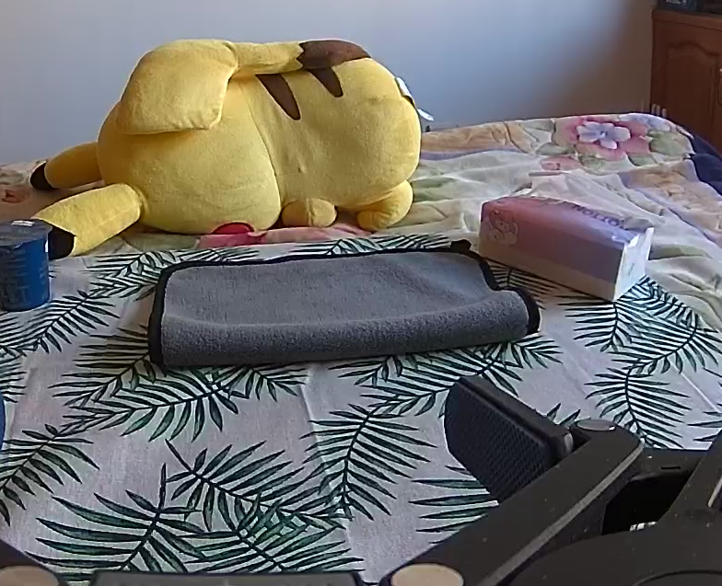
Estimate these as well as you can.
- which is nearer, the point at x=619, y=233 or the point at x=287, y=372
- The point at x=287, y=372.
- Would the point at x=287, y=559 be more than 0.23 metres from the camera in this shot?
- Yes.
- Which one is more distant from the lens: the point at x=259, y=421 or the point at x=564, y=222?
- The point at x=564, y=222.
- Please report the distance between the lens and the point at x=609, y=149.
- 1.092 metres.
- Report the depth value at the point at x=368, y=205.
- 0.830 metres.
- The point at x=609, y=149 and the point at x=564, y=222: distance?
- 0.561 metres.
